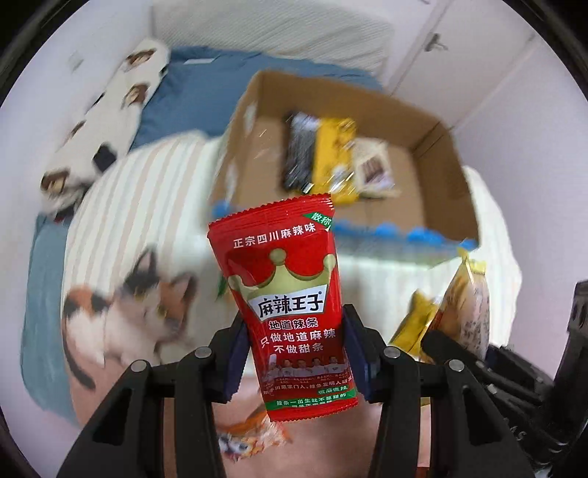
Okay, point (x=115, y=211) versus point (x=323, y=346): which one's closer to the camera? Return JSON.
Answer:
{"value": "point (x=323, y=346)"}
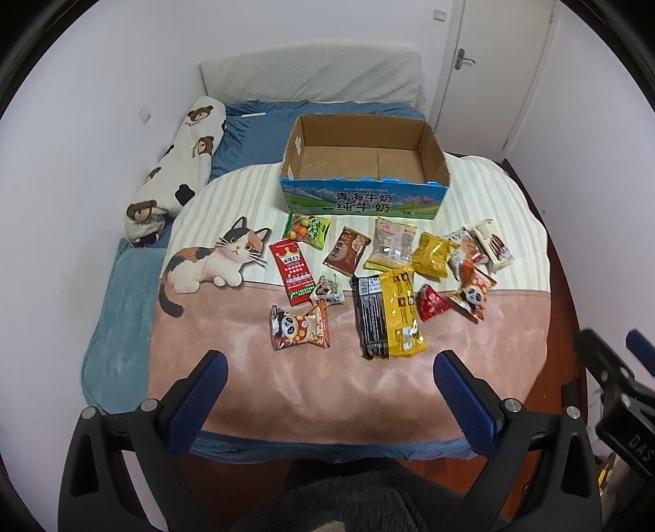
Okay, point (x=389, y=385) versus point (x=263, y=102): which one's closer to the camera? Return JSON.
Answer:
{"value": "point (x=389, y=385)"}
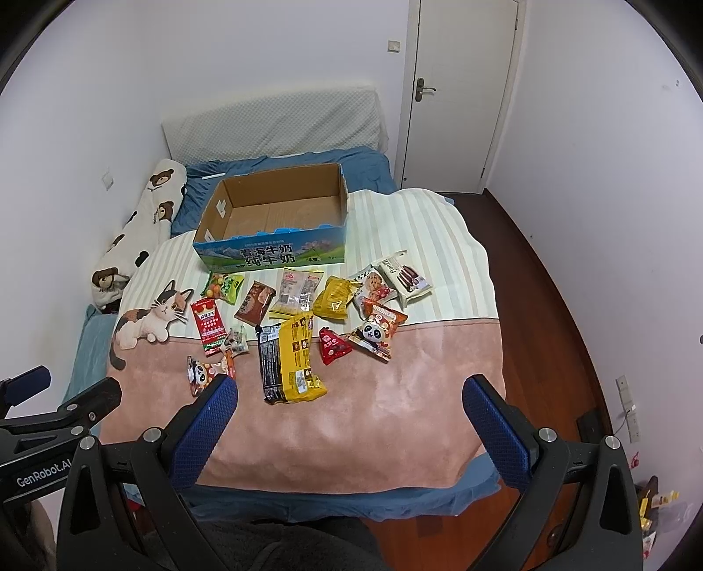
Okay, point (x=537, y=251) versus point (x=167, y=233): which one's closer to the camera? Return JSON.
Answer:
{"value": "point (x=167, y=233)"}
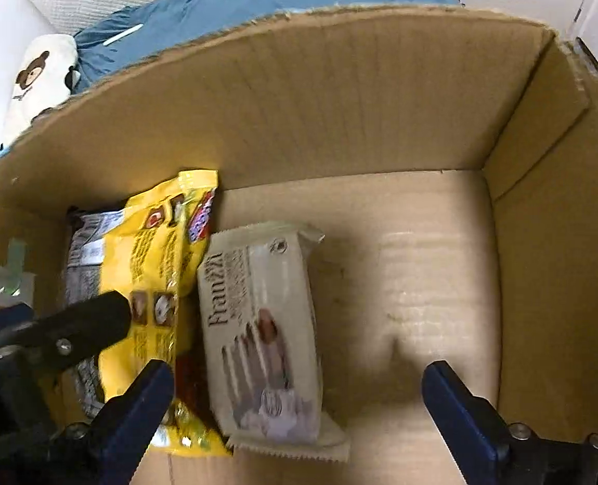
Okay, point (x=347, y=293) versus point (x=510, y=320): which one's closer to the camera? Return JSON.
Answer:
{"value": "point (x=510, y=320)"}
